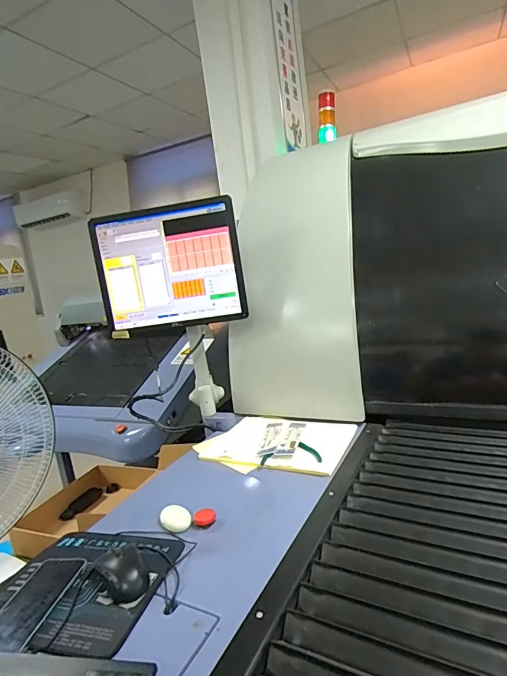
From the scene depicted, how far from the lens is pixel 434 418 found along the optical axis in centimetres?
98.5

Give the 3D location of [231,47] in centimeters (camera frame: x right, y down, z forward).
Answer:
(-10.6, -143.4, 202.7)

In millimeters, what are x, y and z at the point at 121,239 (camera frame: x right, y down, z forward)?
(-350, -261, 1088)

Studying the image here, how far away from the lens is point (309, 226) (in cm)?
123.5

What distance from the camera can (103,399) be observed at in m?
2.006

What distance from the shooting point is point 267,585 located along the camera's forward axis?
1.825 feet

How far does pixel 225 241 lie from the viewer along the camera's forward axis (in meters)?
1.052

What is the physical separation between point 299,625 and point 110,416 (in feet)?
4.973

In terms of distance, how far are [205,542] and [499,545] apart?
0.445 metres

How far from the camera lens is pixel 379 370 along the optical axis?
3.451 feet

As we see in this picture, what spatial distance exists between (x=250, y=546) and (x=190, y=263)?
69.6 centimetres

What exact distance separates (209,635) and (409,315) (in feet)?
2.656

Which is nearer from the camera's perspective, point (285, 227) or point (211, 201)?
point (211, 201)

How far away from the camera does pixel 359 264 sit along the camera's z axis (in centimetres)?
104.8

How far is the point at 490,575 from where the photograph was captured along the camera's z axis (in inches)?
20.89

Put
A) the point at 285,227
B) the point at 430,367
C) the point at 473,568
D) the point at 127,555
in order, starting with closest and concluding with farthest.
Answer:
the point at 473,568
the point at 127,555
the point at 430,367
the point at 285,227

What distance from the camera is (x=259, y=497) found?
2.614 feet

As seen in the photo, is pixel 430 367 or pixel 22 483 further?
pixel 430 367

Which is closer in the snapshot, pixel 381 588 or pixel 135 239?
pixel 381 588

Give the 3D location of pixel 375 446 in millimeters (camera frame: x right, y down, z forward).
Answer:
(271, 241, 912)

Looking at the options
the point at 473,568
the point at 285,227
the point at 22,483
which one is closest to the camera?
the point at 473,568

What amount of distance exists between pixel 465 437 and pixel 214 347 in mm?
1435

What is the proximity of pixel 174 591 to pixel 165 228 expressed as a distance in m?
0.824
